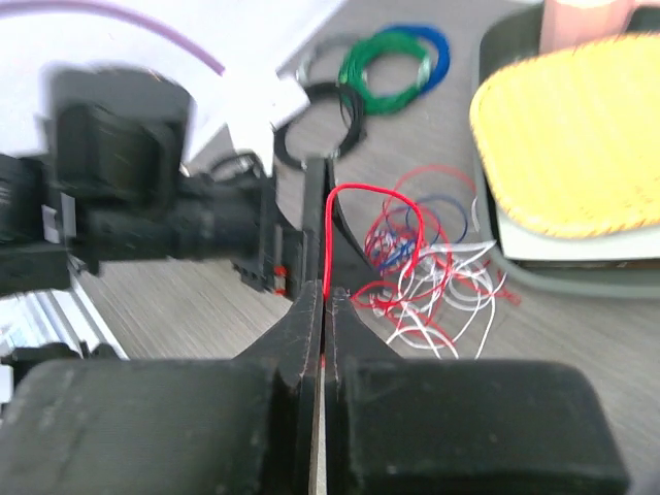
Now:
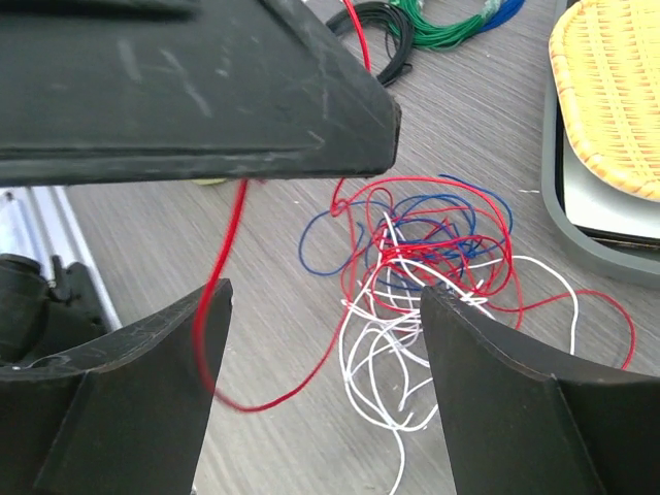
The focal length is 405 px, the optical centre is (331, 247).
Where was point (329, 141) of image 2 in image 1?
moved
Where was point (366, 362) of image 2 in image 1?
hidden
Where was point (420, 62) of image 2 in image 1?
[372, 128]
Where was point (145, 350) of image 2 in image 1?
on the gripper
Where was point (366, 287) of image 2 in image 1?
hidden
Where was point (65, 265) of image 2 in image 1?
[91, 347]
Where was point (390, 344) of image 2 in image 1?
hidden
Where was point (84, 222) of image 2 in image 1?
[99, 304]
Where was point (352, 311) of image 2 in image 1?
hidden
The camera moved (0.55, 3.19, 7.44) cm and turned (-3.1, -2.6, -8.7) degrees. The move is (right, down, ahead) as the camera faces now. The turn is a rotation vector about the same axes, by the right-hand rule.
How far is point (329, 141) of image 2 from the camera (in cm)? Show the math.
In image 1: it moved, so can't triangulate
Depth by eye ~ 6.4 cm
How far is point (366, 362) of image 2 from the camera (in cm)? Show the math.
In image 1: hidden, so can't triangulate
Depth by eye ~ 32.0 cm
